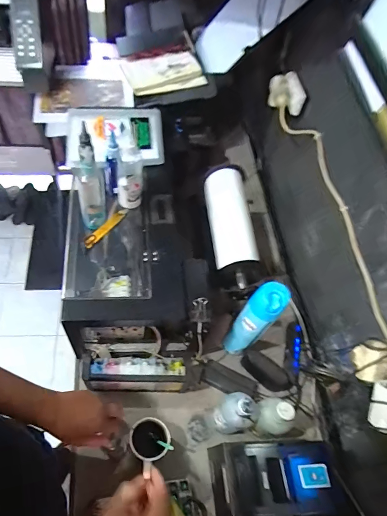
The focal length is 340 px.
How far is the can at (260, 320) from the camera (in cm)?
75.6
